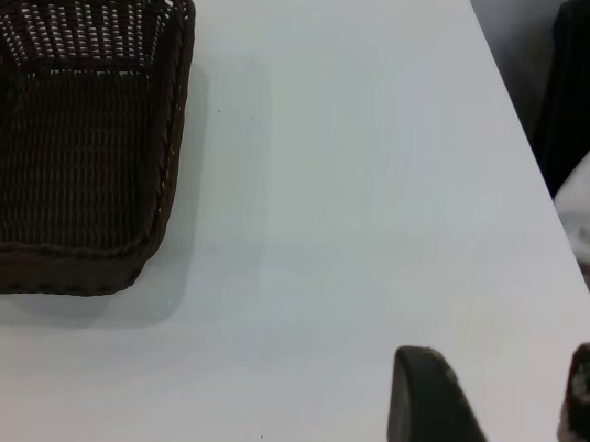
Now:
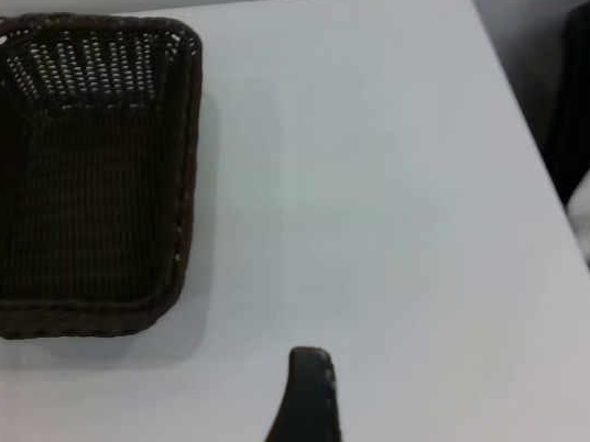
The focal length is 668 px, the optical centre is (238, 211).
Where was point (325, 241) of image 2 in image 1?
[310, 210]
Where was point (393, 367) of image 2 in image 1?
[373, 335]
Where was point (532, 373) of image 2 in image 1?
[513, 345]
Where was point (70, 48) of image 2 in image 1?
[62, 10]
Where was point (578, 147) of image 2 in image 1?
[565, 148]
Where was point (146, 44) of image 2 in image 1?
[139, 8]
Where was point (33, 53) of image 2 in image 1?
[24, 13]
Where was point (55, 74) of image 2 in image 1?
[45, 36]
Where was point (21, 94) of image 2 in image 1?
[9, 54]
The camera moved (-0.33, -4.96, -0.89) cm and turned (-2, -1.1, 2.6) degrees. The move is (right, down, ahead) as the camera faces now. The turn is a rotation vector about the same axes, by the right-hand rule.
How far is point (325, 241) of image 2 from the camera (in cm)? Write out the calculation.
In image 1: (310, 210)
Lens distortion: small
Corrected for the turn = (310, 210) rotated by (2, 1.1, -2.6) degrees = (322, 183)
Disparity in y = 183 − 241 = -58 px
Pixels from centre = 183 − 211 = -28 px
Depth = (focal length × move down − pixels from centre × move ahead) / disparity = (668 × (-4.96) − (-28) × (-0.89)) / (-58) = (-3313.28 − 24.92) / (-58) = -3338.2 / (-58) = 57.6 cm
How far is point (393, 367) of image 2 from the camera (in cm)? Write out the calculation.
In image 1: (373, 335)
Lens distortion: small
Corrected for the turn = (373, 335) rotated by (2, 1.1, -2.6) degrees = (391, 305)
Disparity in y = 305 − 367 = -62 px
Pixels from centre = 305 − 211 = 94 px
Depth = (focal length × move down − pixels from centre × move ahead) / disparity = (668 × (-4.96) − 94 × (-0.89)) / (-62) = (-3313.28 − (-83.66)) / (-62) = -3229.62 / (-62) = 52.1 cm
